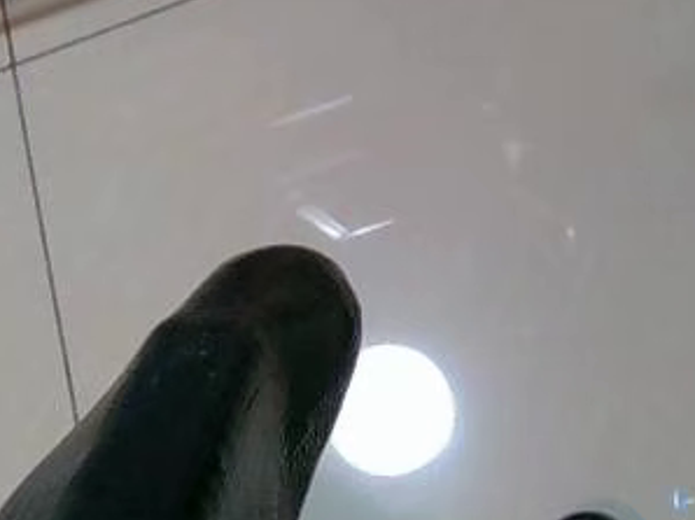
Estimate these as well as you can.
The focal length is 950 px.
nearer item, the spot at (x=31, y=220) vs the spot at (x=584, y=376) = The spot at (x=584, y=376)
true distance the spot at (x=453, y=262) to the spot at (x=31, y=220) = 36.4 centimetres
camera depth of the spot at (x=136, y=75) = 82.6 centimetres
depth at the spot at (x=656, y=141) = 68.7 centimetres
the spot at (x=483, y=311) z-depth = 70.0 centimetres
depth offset the spot at (x=453, y=262) relative to the spot at (x=316, y=290) = 61.8 centimetres
